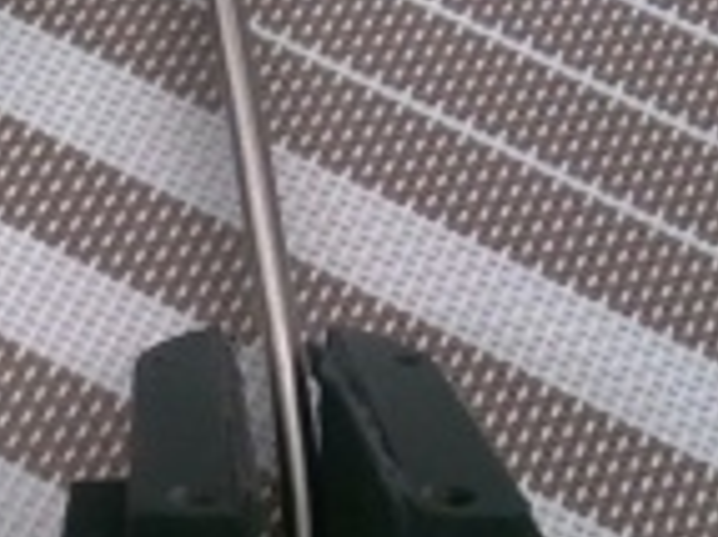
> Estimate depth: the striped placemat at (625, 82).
13.6 cm
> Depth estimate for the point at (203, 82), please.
12.6 cm
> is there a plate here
no
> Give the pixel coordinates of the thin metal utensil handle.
(238, 82)
